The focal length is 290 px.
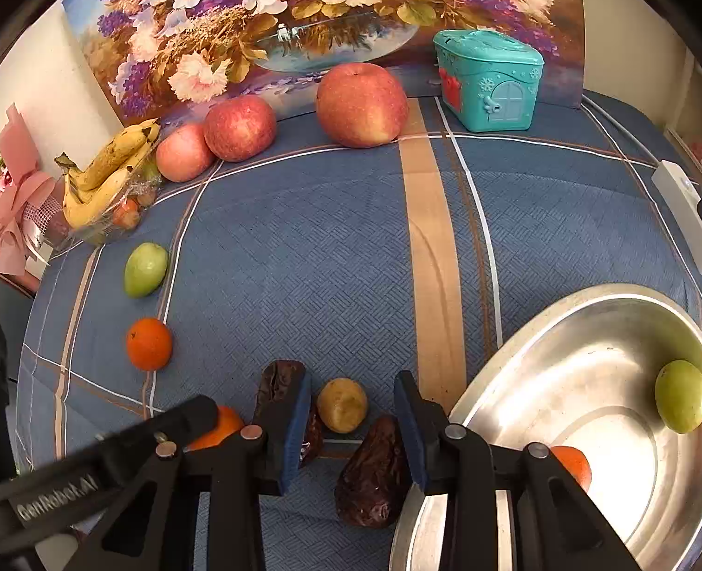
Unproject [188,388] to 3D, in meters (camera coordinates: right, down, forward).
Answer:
(-0.113, 0.069, 0.165)

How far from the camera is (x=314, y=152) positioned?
0.23 m

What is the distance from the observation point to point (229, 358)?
166 mm

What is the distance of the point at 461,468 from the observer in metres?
0.06

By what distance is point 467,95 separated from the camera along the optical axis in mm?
182

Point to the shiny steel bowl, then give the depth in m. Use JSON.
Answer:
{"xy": [560, 358], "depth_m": 0.113}

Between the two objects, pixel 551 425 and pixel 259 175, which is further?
pixel 259 175

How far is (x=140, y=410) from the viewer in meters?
0.17

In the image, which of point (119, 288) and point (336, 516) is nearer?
point (336, 516)

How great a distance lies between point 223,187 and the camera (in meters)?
0.25

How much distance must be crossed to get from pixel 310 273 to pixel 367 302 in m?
0.04

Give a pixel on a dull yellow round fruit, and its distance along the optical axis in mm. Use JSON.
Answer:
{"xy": [341, 405], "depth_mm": 122}

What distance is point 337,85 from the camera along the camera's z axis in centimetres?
18.1

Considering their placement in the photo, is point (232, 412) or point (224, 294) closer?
point (232, 412)

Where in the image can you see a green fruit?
[681,397]

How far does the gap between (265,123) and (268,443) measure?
0.27 m

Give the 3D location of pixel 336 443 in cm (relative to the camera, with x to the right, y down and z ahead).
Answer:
(-0.7, 8.1, 13.1)

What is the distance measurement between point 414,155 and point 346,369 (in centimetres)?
16.4

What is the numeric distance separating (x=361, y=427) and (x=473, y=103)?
0.25 m

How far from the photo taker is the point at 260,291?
0.18 m
